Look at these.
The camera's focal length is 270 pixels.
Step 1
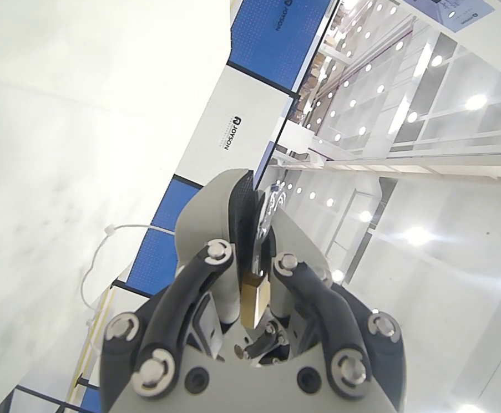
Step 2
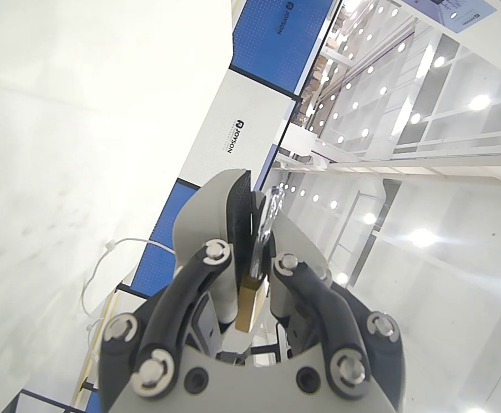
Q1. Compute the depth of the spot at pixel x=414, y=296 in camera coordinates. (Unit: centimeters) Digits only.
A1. 705

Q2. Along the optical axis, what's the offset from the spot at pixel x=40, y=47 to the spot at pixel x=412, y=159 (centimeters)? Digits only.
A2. 729

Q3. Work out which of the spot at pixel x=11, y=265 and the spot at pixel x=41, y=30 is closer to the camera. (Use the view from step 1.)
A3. spot at pixel x=41, y=30

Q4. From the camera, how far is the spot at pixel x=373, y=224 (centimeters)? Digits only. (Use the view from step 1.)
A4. 886

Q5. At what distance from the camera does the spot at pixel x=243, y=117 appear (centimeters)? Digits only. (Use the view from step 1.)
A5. 306

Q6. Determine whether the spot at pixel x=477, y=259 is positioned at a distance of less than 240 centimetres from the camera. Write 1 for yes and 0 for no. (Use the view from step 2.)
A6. 0

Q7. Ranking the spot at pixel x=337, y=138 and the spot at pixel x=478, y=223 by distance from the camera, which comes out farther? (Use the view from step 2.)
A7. spot at pixel x=337, y=138

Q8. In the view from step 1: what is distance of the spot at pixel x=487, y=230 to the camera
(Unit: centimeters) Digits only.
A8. 578

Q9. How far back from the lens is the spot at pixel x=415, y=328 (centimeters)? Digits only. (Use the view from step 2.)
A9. 679

